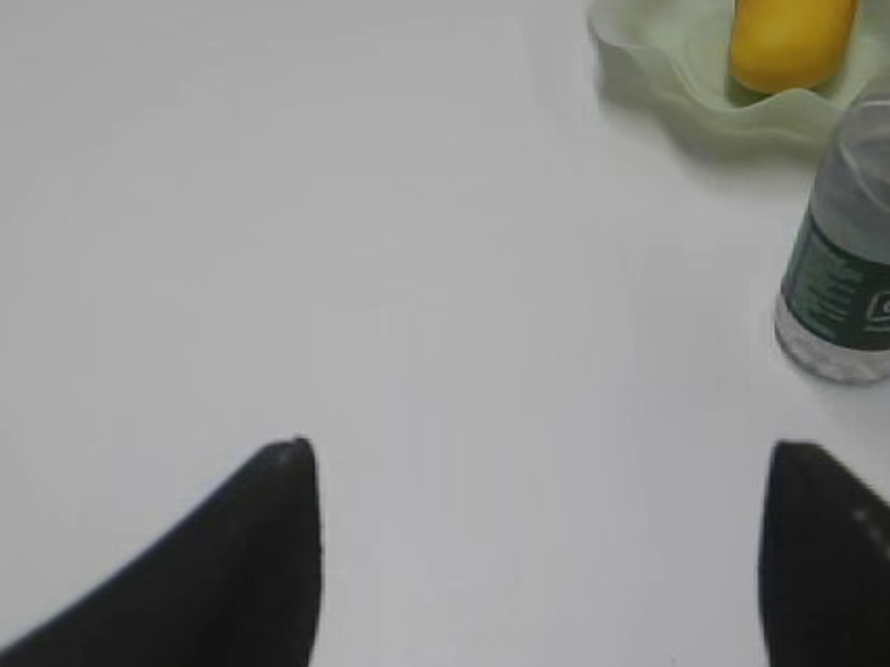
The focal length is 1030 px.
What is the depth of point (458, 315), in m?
0.45
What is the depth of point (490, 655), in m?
0.35
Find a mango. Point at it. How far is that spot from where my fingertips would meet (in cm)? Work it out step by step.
Where the fingertips would meet: at (533, 511), depth ~ 12.0 cm
Mango: at (796, 3), depth ~ 53.0 cm
Ahead = object depth - fingertip depth = 53.0 - 12.0 = 41.0 cm
Right of the fingertips ~ 14.2 cm
Down from the fingertips ~ -15.3 cm
Total distance = sqrt(ahead**2 + right**2 + down**2) = sqrt(41.0**2 + 14.2**2 + (-15.3)**2) = 46.0 cm
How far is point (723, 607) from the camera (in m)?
0.36
